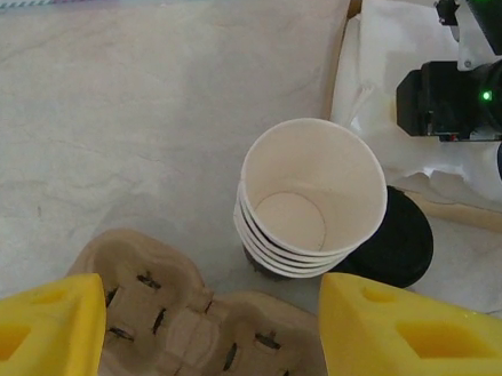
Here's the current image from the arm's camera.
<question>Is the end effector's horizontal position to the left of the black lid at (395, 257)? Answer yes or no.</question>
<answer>Yes.</answer>
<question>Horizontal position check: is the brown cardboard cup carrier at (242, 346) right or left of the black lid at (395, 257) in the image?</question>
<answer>Left.</answer>
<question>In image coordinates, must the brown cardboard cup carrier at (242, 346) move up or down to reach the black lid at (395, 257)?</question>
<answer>Up.</answer>
